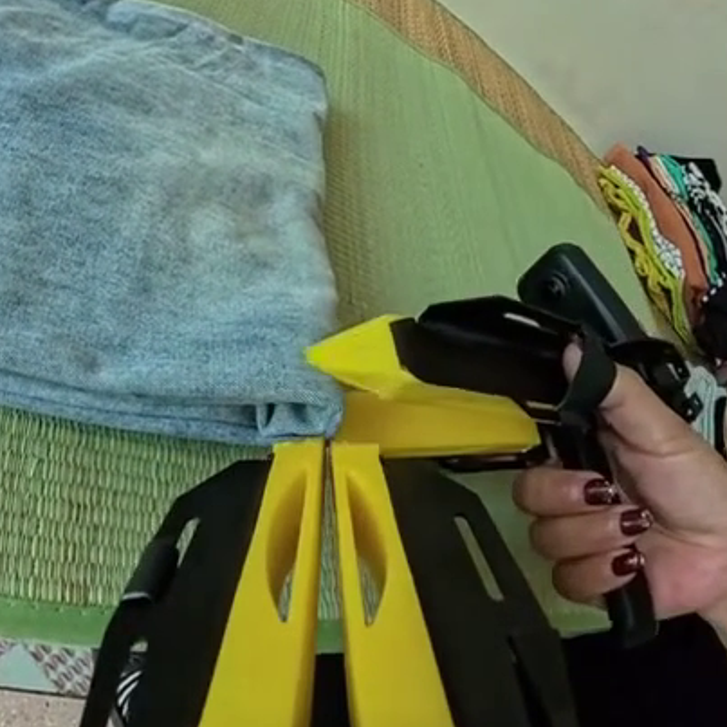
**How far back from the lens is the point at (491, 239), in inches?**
20.9 inches

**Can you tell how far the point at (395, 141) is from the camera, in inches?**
19.9 inches

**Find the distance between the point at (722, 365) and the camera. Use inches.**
41.3 inches

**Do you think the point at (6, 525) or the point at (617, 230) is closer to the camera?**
The point at (6, 525)

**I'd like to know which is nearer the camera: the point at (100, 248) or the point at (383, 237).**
The point at (100, 248)

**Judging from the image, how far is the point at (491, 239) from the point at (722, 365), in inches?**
35.1 inches

